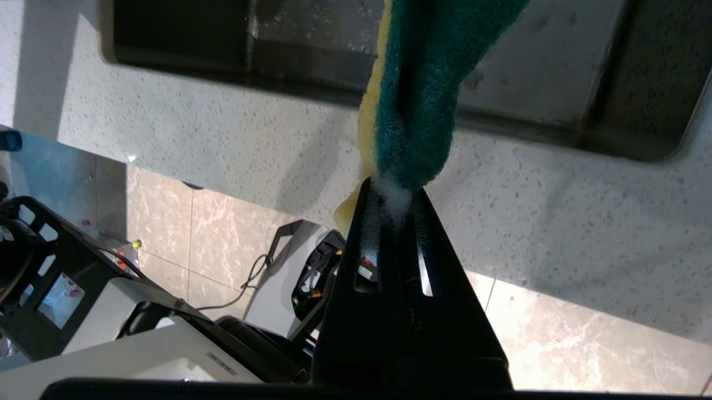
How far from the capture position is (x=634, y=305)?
0.759ft

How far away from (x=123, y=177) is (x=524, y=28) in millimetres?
1797

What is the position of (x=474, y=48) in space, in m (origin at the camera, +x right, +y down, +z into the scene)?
(0.029, -0.039, 0.090)

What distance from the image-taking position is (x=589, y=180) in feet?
0.746

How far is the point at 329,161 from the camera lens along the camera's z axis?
29.4 centimetres

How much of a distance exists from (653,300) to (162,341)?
0.436m

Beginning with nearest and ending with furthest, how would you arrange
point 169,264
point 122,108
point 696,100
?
point 696,100 → point 122,108 → point 169,264

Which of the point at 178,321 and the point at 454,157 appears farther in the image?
the point at 178,321

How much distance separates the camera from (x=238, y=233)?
1.458m

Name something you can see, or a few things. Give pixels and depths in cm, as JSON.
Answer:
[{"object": "sponge", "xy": [423, 99], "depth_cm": 9.3}]

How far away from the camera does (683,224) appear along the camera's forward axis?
21.3cm

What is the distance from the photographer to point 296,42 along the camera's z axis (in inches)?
20.29

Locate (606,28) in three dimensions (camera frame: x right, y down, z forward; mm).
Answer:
(256, -181, 366)

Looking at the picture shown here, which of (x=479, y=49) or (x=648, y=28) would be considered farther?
(x=648, y=28)

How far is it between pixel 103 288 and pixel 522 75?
0.573 m

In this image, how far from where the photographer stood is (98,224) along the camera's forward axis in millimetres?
1787

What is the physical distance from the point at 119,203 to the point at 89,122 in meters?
1.557

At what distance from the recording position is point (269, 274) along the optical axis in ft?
3.811
